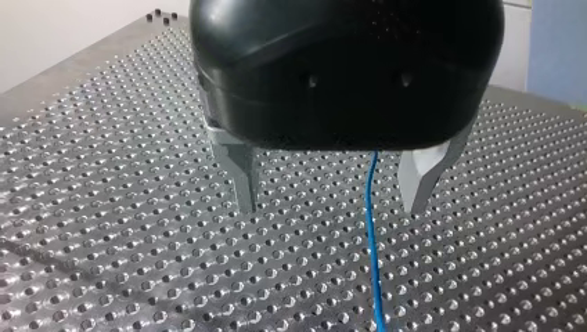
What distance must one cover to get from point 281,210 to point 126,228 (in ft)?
0.432

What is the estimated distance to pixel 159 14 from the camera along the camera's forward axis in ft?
2.378

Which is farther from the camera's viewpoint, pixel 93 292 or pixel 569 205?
pixel 569 205

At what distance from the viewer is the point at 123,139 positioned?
435 millimetres

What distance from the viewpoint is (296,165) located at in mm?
440

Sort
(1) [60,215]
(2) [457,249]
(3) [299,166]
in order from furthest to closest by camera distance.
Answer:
(3) [299,166]
(2) [457,249]
(1) [60,215]

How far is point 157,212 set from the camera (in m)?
0.364

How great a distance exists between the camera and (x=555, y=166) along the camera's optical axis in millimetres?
511

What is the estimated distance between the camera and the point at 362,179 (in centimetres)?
43.7

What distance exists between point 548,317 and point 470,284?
6.2 cm

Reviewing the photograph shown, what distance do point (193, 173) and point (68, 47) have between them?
128.6 cm

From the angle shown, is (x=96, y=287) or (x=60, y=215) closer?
(x=96, y=287)

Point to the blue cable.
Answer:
(374,263)

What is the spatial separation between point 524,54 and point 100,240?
1.059 metres

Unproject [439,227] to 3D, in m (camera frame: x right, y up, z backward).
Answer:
(0.133, -0.049, -0.395)

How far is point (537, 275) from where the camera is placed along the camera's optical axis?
0.364 m

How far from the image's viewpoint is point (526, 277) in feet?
1.181

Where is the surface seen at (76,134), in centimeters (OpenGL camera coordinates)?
(-22.4, 4.1, -43.0)
